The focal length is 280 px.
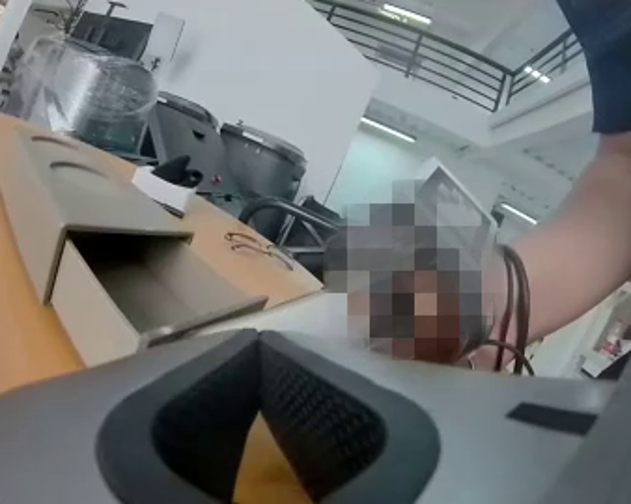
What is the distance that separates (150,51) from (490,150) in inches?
186.05

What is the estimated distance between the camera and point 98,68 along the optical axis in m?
0.801

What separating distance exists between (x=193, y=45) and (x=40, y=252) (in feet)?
10.447

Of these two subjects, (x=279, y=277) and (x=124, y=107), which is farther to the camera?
(x=124, y=107)

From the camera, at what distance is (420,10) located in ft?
16.513

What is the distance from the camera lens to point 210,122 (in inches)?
73.37

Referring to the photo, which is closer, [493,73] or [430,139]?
[493,73]

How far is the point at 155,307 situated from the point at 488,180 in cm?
606.3

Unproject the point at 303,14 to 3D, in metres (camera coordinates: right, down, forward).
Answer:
(-0.022, -2.305, 2.144)

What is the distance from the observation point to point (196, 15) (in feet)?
7.075

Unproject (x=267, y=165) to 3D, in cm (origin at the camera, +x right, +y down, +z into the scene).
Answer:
(-27.9, -51.8, 161.3)

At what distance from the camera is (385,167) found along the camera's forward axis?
506.4 centimetres

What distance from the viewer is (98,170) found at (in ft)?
0.822

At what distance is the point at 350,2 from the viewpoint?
5171 mm

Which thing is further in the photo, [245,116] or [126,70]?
[245,116]

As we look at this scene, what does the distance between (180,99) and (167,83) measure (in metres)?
1.111

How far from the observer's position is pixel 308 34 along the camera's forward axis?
220.0cm
